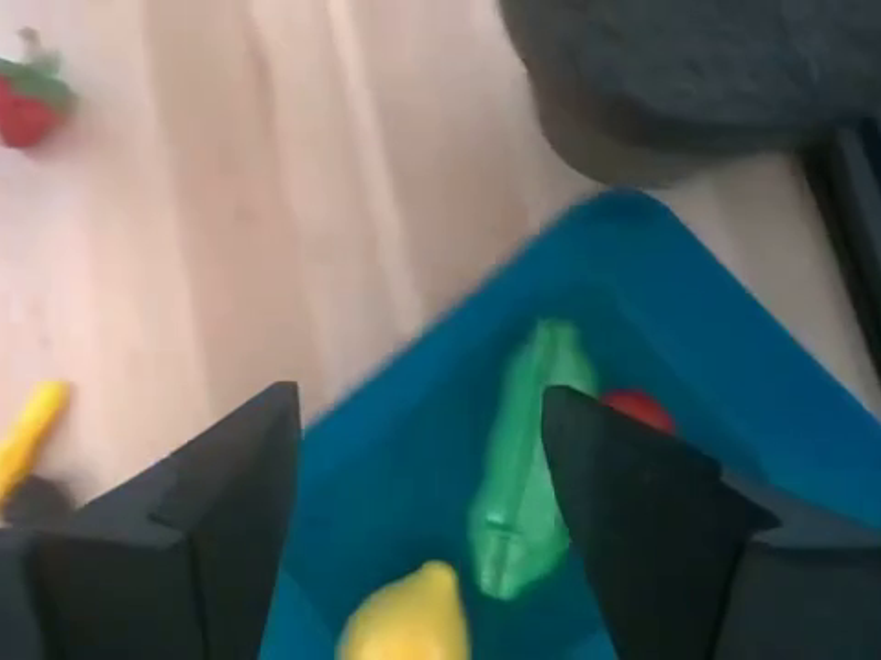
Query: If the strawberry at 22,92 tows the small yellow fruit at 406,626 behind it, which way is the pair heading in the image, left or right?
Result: Left
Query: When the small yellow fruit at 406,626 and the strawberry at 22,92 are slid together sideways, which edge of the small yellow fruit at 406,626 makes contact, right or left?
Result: Left
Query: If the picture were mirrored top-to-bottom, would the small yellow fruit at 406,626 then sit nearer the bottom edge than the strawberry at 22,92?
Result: No
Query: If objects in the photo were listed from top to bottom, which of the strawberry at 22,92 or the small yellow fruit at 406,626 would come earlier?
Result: The strawberry
